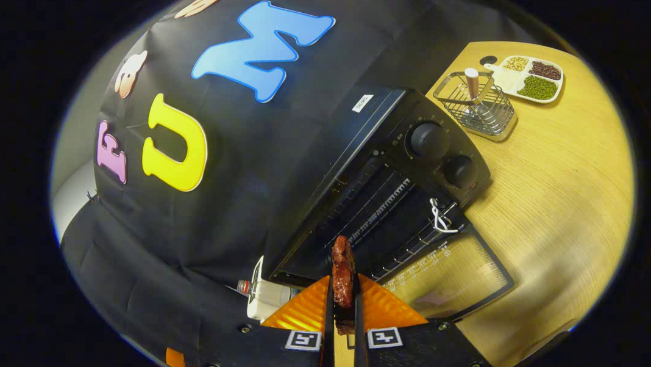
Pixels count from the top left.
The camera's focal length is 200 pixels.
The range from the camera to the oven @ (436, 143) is 151 millimeters.
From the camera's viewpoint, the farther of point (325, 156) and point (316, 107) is point (316, 107).
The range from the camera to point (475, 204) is 200 millimeters.
